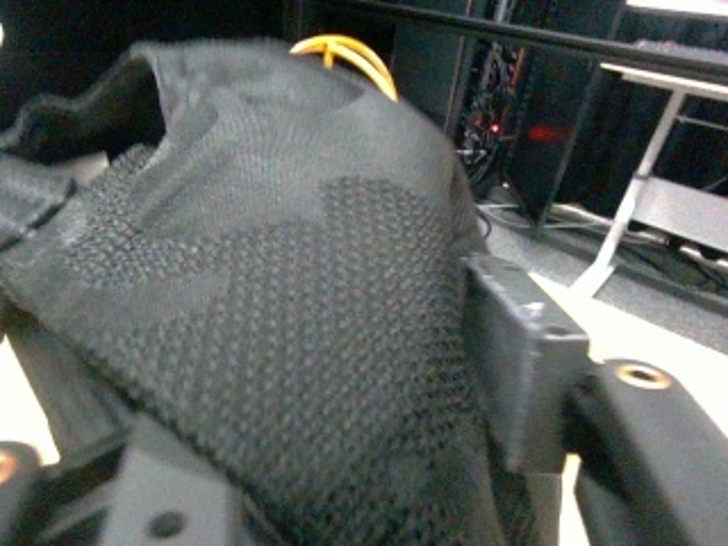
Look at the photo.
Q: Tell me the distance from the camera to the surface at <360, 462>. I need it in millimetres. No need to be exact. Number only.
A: 67
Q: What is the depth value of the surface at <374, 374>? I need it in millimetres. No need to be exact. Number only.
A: 73
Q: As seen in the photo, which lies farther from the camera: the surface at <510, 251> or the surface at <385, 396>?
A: surface at <510, 251>
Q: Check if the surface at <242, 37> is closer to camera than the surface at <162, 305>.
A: no
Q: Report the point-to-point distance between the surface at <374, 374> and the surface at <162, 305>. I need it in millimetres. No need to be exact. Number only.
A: 33
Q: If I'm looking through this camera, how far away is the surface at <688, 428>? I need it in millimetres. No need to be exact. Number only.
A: 65
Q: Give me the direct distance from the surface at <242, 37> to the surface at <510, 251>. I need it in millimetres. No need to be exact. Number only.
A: 1182
